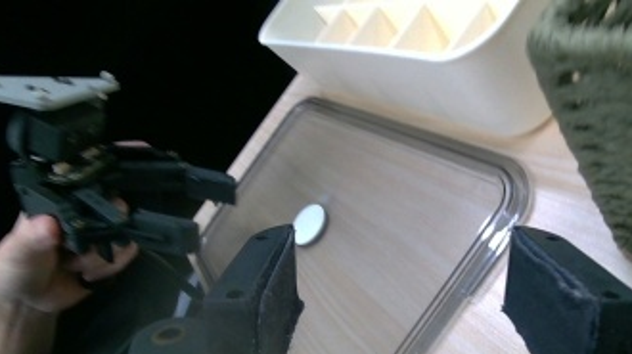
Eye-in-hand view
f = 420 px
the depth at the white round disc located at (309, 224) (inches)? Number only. 12.9
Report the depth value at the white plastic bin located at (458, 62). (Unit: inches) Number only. 7.6
